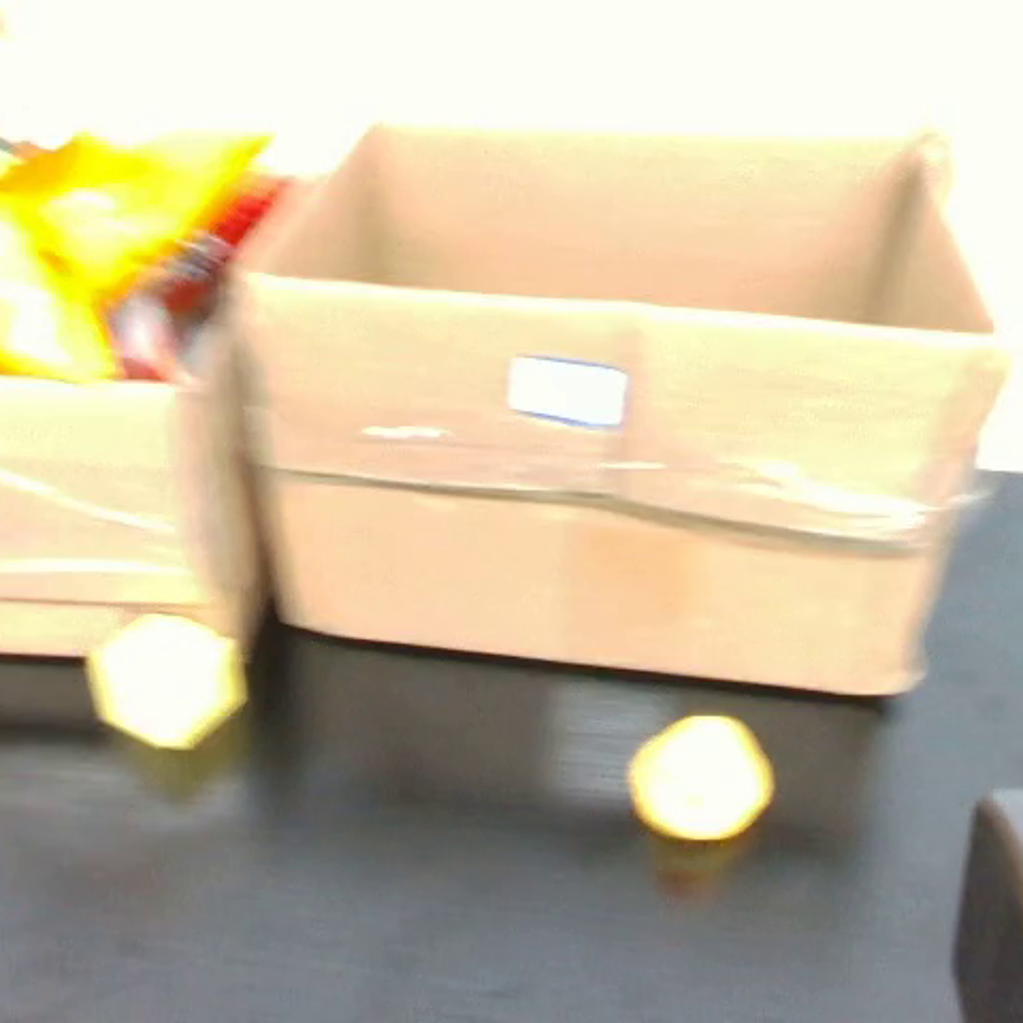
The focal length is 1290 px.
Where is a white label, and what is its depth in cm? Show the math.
Location: (572, 393)
Edges: (508, 384), (626, 399)
Size in the image = √((626 − 508)² + (399 − 384)²) = 119 px
Actual size ≈ 4.4 cm
Depth = focal length × actual size ÷ size in the image = 1290 × 4.4 ÷ 119 = 47.7 cm
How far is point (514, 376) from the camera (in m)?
0.472
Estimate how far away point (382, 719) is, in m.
0.549
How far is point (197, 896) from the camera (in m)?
0.480
